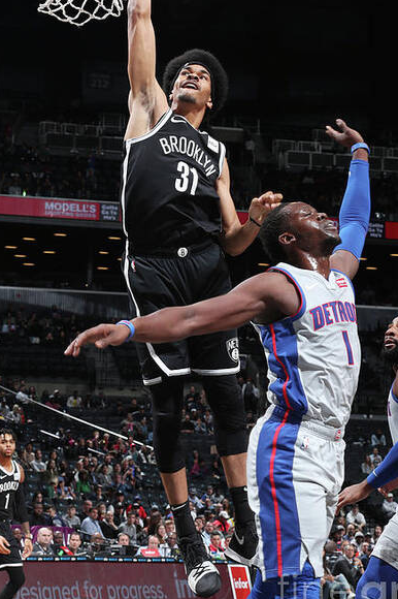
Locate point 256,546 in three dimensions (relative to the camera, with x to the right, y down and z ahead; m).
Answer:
(0.25, 1.09, 4.42)

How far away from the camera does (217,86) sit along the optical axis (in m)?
4.71

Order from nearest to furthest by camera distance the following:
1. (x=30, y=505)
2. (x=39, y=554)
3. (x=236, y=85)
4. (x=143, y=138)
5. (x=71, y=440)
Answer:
(x=143, y=138), (x=39, y=554), (x=30, y=505), (x=71, y=440), (x=236, y=85)

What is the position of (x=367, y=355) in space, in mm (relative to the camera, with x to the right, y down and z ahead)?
(5312, 1764, 31212)

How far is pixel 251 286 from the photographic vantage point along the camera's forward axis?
4.03 meters

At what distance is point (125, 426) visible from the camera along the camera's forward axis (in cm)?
2351

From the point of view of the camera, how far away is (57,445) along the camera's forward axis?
2180cm

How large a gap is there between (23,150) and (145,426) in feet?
37.0

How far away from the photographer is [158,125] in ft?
14.3

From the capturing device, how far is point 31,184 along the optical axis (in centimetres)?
2940

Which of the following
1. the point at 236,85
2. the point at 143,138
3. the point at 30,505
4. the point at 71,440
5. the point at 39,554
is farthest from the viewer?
the point at 236,85

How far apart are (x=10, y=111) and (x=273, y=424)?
30.1 m

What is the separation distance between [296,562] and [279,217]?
4.86 ft

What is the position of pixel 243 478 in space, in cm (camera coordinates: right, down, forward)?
(20, 79, 440)

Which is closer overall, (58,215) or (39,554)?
(39,554)

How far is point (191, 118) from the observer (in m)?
4.56

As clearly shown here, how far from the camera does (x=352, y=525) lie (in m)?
18.0

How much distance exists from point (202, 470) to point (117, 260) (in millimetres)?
12114

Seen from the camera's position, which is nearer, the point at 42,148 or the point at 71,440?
the point at 71,440

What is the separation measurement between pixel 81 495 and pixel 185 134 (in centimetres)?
1503

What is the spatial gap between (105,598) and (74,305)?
18.7m

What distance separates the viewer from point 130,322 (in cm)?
358

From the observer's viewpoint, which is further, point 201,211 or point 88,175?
point 88,175
